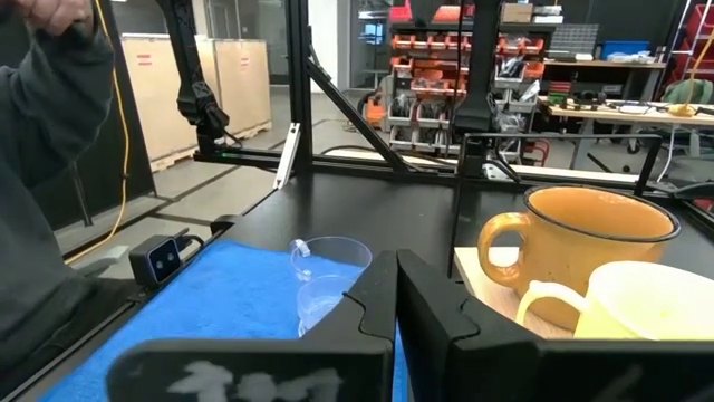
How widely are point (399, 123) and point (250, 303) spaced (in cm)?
194.0

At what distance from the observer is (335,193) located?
680mm

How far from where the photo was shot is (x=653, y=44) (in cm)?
333.6

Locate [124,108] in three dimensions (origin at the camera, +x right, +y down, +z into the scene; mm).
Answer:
(-1449, -573, 2194)

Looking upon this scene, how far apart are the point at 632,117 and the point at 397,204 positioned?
1902 millimetres

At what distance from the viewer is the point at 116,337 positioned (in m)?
0.338

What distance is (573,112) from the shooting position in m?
1.937

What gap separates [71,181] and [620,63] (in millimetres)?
4363

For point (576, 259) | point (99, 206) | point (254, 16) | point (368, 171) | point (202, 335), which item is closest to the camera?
point (576, 259)

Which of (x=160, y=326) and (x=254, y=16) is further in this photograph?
(x=254, y=16)

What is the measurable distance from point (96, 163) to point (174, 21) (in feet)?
6.036

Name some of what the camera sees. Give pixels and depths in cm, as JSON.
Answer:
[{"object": "grey sleeve", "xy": [45, 168], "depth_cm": 50.6}]

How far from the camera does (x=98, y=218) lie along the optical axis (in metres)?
2.108

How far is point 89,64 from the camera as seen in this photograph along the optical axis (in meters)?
0.464

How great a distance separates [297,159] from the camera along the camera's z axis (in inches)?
30.09

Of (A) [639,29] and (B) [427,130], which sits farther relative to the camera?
(A) [639,29]

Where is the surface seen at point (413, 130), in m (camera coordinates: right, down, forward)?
(0.339, -0.439, 2.204)

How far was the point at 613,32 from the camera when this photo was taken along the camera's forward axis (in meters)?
3.373
